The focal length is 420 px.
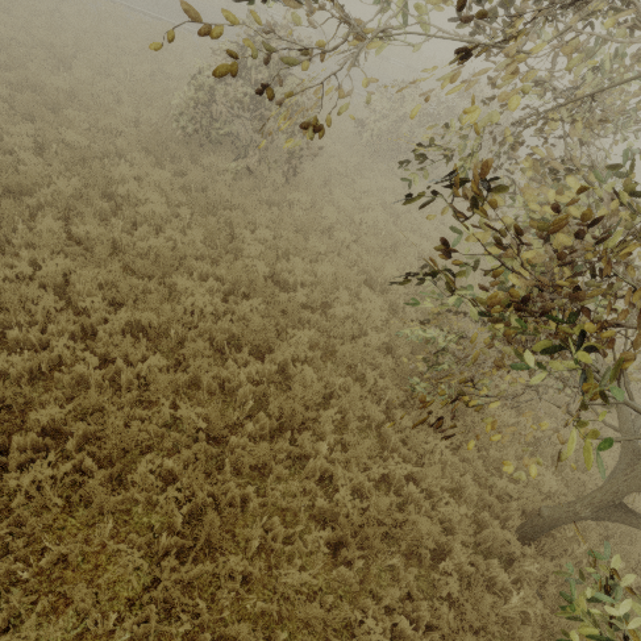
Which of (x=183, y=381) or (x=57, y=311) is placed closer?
(x=183, y=381)

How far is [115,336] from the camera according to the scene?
21.8 ft

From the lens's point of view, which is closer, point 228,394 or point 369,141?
point 228,394

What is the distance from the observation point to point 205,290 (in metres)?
8.20

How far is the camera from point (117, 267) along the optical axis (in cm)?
781

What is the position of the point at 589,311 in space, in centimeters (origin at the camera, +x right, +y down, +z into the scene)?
(163, -5, 252)

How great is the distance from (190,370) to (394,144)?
509 inches

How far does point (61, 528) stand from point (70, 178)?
7948 mm

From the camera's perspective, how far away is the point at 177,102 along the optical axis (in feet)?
38.4

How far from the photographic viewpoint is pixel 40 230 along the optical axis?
313 inches

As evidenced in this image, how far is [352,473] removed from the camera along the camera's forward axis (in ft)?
20.0

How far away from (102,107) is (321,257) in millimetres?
7534

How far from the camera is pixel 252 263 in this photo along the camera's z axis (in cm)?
883

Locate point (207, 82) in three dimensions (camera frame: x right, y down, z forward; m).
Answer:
(-2.89, -6.06, 11.33)

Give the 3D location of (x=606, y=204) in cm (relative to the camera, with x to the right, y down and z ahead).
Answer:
(179, -72, 265)

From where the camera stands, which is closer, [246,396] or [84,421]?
[84,421]

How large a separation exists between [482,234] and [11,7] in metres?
20.6

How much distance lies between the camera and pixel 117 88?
541 inches

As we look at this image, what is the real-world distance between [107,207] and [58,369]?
13.9 ft

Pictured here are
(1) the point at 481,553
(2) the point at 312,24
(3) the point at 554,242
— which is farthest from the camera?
(1) the point at 481,553

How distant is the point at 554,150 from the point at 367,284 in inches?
449

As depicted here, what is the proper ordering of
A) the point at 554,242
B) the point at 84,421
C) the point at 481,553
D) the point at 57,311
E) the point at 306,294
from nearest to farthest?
the point at 554,242, the point at 84,421, the point at 481,553, the point at 57,311, the point at 306,294

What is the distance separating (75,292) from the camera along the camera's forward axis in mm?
7281
